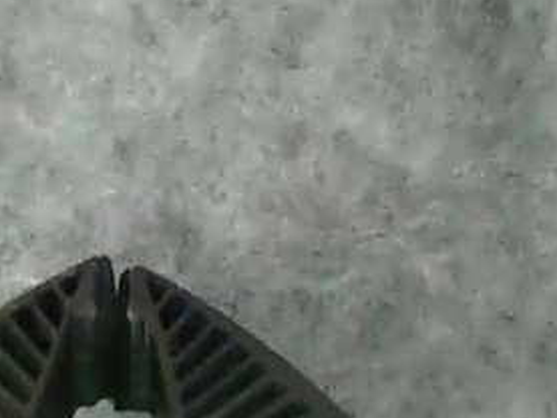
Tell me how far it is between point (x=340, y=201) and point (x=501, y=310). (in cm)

Looks like 2.9 cm.

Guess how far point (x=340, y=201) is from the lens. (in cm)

Maybe 14.1 cm.

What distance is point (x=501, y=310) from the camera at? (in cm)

Roughly 14.6 cm from the viewpoint.

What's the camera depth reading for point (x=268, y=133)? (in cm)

Roughly 13.8 cm from the viewpoint.

